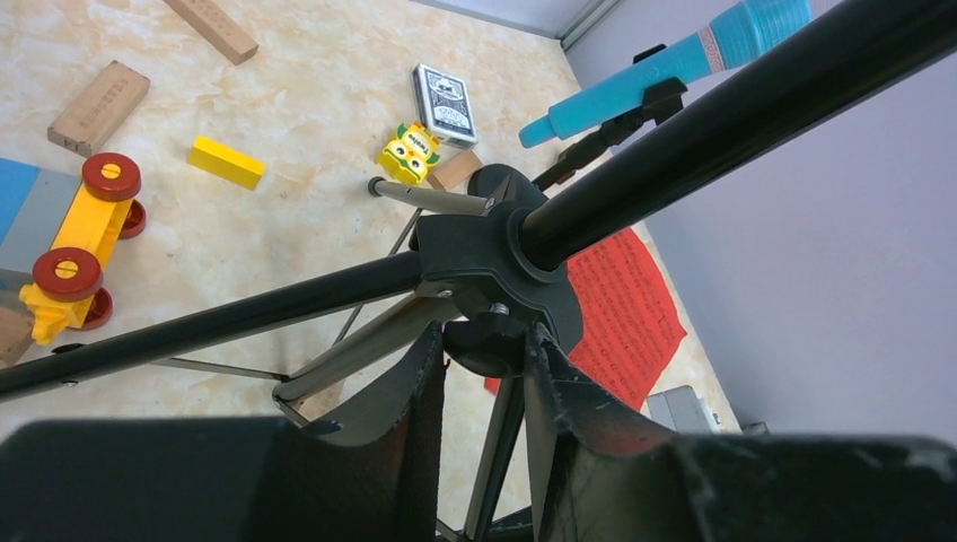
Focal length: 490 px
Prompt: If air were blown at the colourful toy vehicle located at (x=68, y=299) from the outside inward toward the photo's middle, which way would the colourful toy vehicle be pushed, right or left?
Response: right

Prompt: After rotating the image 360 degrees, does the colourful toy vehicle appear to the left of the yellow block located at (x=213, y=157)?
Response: yes

